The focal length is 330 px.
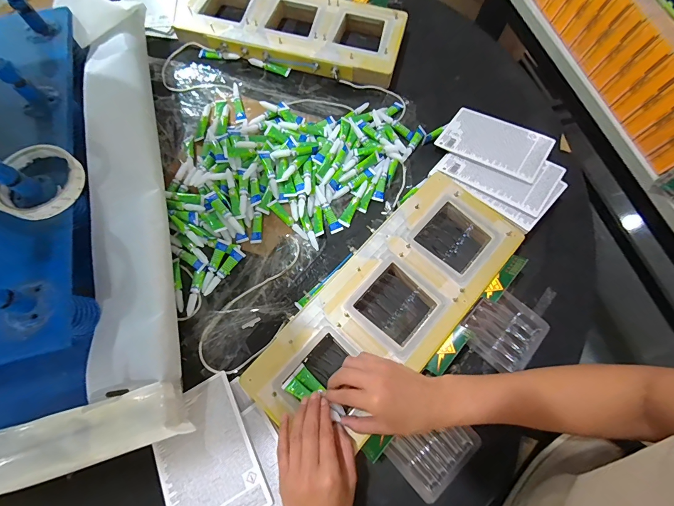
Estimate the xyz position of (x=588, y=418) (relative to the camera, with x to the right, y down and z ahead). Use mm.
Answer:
(258, 170, 335)

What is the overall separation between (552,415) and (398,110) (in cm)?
51.8

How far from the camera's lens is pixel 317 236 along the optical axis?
518 mm

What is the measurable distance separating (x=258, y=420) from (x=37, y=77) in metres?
0.53

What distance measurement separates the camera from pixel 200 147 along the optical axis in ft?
1.85

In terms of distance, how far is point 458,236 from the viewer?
1.633 feet

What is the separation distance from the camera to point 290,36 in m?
0.61

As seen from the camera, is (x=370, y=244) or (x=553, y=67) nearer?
(x=370, y=244)

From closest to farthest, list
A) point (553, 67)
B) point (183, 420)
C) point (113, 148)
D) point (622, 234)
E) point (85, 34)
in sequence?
1. point (183, 420)
2. point (113, 148)
3. point (85, 34)
4. point (553, 67)
5. point (622, 234)

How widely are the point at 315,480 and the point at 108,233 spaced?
0.38m

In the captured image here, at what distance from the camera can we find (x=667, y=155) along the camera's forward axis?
1.825ft

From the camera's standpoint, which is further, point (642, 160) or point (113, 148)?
point (642, 160)

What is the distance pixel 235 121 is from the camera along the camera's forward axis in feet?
1.90

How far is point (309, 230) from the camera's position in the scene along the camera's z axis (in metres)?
0.52

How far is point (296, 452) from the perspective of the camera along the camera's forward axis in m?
0.35

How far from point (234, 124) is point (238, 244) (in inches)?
9.04

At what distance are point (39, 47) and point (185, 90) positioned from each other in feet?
0.67

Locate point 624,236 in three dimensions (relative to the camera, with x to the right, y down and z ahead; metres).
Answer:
(1.043, -0.060, 1.187)

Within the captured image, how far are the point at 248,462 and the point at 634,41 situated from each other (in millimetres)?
884

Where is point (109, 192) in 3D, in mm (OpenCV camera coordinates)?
(-302, -80, 433)

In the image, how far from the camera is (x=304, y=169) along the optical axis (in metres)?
0.54

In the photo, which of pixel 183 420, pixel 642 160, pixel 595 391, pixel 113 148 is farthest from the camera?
pixel 642 160

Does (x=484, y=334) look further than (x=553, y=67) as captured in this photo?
No
